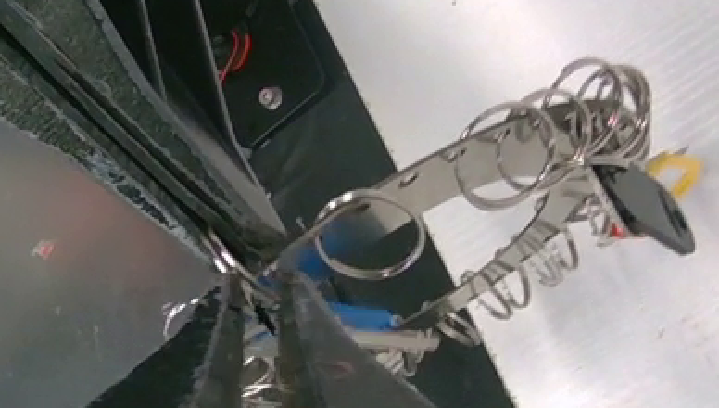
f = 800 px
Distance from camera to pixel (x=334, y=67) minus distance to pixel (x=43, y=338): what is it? -10.8 cm
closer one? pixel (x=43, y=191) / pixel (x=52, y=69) pixel (x=52, y=69)
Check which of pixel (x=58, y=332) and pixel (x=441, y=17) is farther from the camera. pixel (x=58, y=332)
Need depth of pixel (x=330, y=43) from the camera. 45.1 cm
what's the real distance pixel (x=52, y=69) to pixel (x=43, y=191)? 47.1 cm
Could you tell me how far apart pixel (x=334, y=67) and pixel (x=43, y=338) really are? 29.5 cm
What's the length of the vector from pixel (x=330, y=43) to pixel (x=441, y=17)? 6.9 cm
